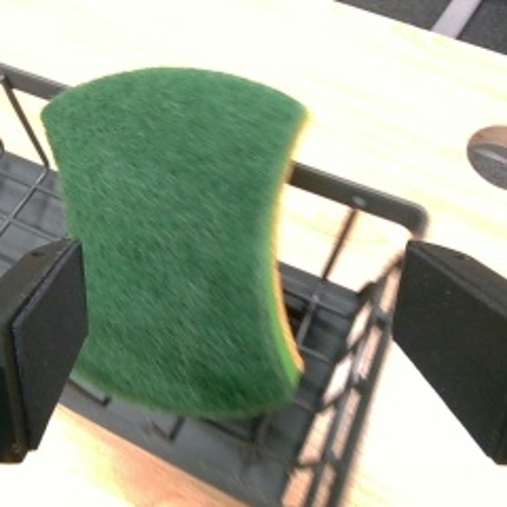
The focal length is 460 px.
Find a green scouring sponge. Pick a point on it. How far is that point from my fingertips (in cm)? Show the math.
Where the fingertips would meet: at (240, 280), depth ≈ 11.2 cm
Green scouring sponge: at (172, 138), depth ≈ 12.5 cm
Ahead = object depth - fingertip depth = 12.5 - 11.2 = 1.3 cm
Right of the fingertips ≈ -1.7 cm
Down from the fingertips ≈ -3.8 cm
Straight-line distance = sqrt(ahead^2 + right^2 + down^2) = sqrt(1.3^2 + (-1.7)^2 + (-3.8)^2) = 4.4 cm
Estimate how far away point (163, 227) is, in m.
0.128
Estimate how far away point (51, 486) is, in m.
0.194
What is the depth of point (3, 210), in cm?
21.8
